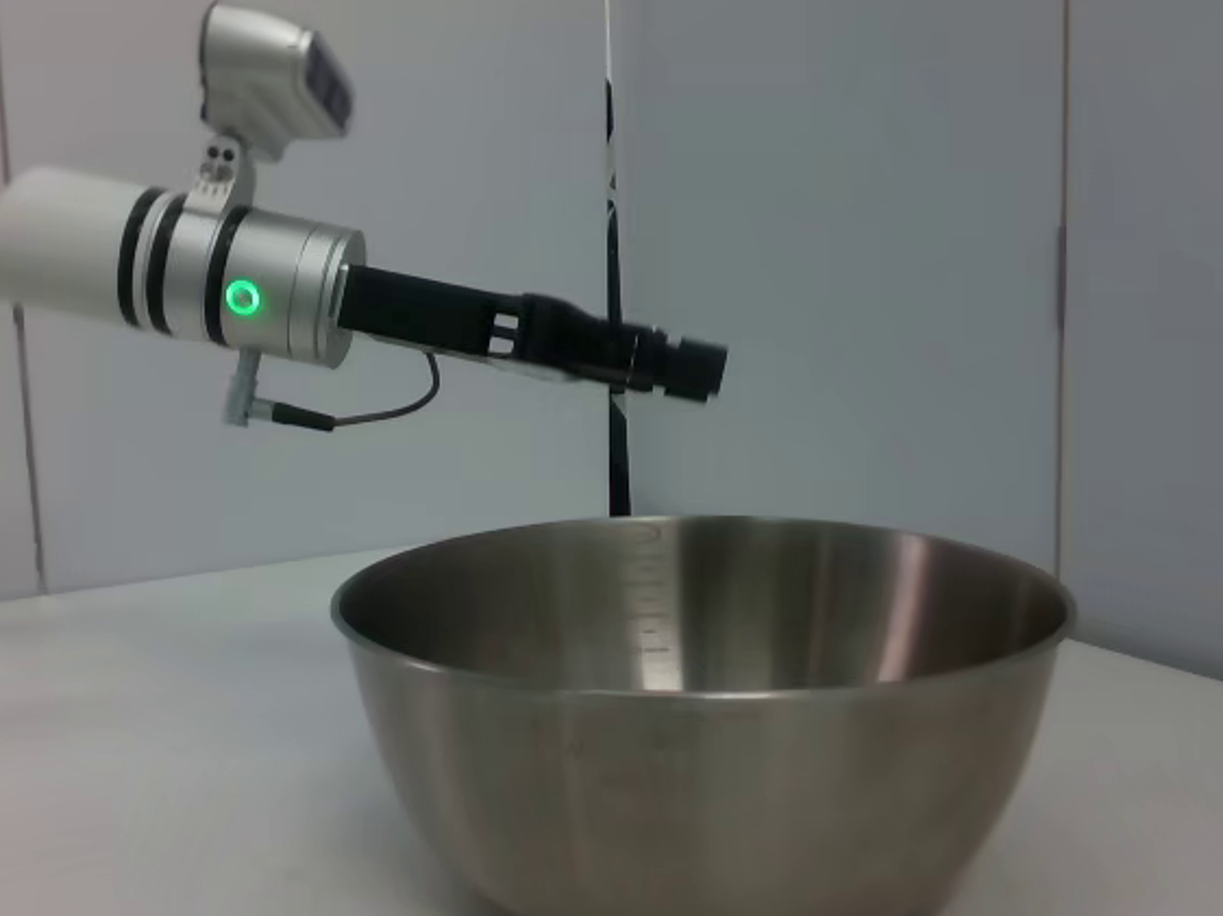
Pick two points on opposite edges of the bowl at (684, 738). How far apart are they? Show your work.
Real size ≈ 17.6 cm
Opposite edges: (377, 737), (1032, 737)
Apparent size = 1032 - 377 = 655 px
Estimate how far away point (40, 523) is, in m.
0.827
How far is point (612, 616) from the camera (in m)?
0.512
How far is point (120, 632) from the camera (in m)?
0.738
